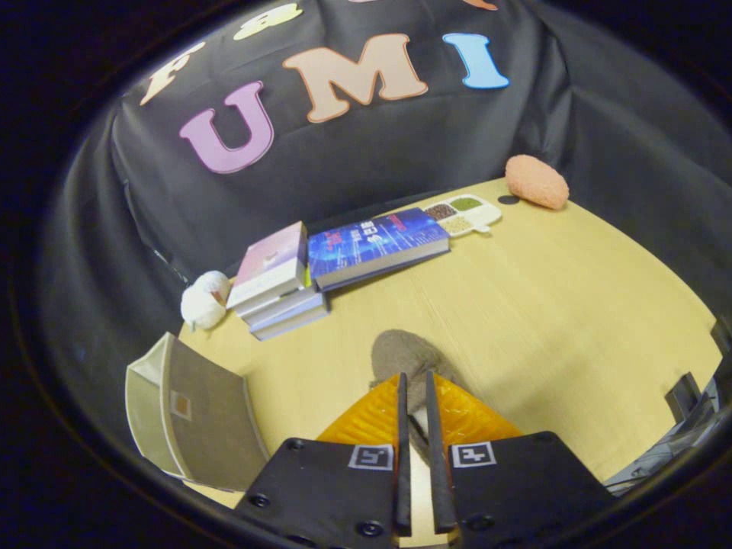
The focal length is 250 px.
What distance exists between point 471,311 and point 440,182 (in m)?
0.589

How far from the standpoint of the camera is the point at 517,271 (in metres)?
0.376

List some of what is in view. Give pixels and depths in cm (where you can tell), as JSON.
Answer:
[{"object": "wooden table", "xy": [547, 305], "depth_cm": 30.3}, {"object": "grey shoe", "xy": [398, 352], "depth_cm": 26.7}, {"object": "white plush toy", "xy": [203, 299], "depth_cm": 51.6}, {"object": "storage box", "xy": [196, 415]}, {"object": "blue book", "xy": [375, 244], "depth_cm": 48.3}]

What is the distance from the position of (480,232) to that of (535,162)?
295mm

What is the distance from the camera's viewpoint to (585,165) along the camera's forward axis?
0.510 meters

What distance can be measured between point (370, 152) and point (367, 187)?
0.133 meters

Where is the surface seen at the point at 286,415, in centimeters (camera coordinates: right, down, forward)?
(-13.8, 24.4, 31.8)

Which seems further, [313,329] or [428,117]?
[428,117]

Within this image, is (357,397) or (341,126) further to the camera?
(341,126)

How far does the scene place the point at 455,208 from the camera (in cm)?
57.5

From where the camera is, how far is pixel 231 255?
2.742 ft

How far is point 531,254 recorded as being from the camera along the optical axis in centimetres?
39.3

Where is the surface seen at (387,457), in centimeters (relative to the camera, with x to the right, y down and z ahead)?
(0.3, 6.7, 5.9)

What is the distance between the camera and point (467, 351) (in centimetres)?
30.4

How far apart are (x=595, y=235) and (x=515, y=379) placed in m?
0.412

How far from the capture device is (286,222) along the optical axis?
2.642 ft

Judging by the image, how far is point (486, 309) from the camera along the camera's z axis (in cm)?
34.3

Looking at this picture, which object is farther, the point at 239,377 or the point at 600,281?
the point at 239,377
